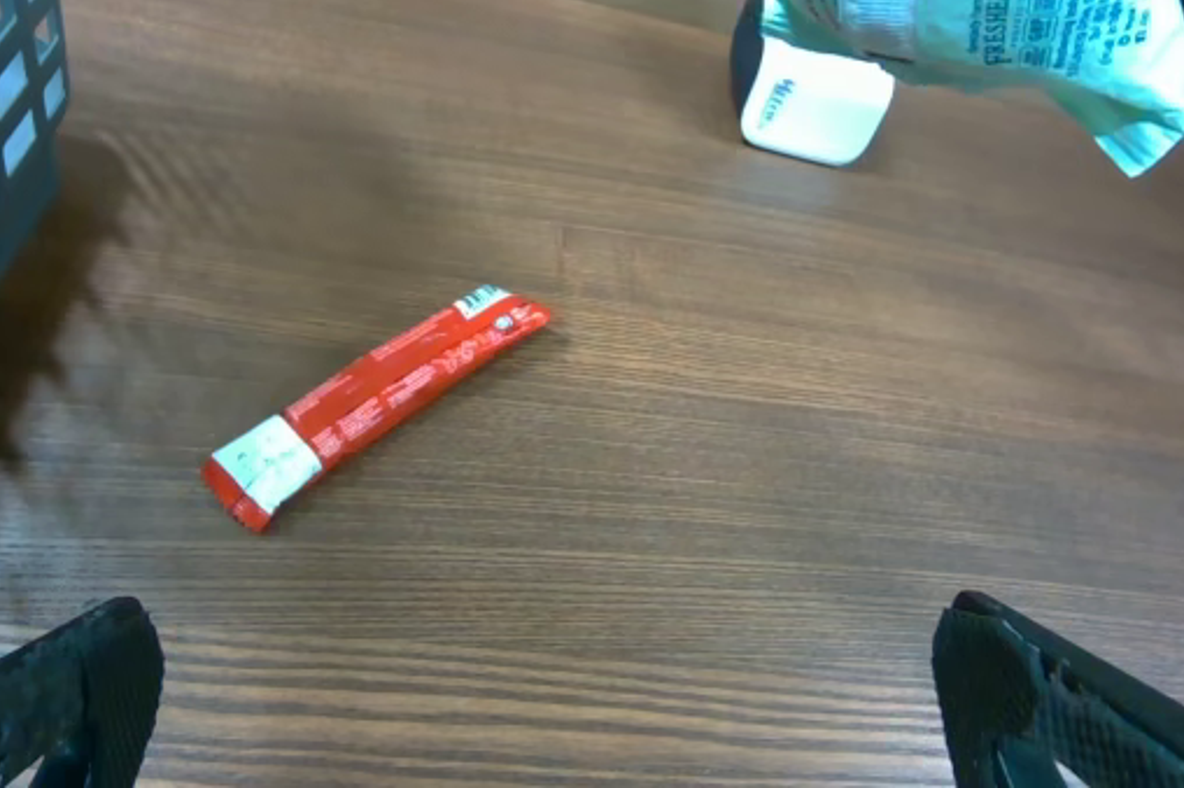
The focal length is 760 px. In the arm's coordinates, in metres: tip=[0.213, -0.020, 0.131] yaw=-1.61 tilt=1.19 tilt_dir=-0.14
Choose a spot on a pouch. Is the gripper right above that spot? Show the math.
Pouch: pixel (994, 33)
Where the gripper would land: below the picture
Gap right in the picture ≈ 0.062 m
Gap up in the picture ≈ 0.085 m
Picture right, in the arm's axes = (cos(yaw), sin(yaw)) = (cos(-1.61), sin(-1.61)) = (-0.039, -0.999)
Picture up, in the arm's axes = (-sin(yaw), cos(yaw)) = (0.999, -0.039)
Move = gap right × picture right + gap up × picture up = 0.062 × (-0.039, -0.999) + 0.085 × (0.999, -0.039) = (0.082, -0.065) m
New position = tip + move = (0.213, -0.020) + (0.082, -0.065) = (0.295, -0.085) m
Length of the move = √(0.082² + (-0.065)²) = 0.105 m
Lined up (within 0.02 m)? 0.105 ≥ 0.02, so no
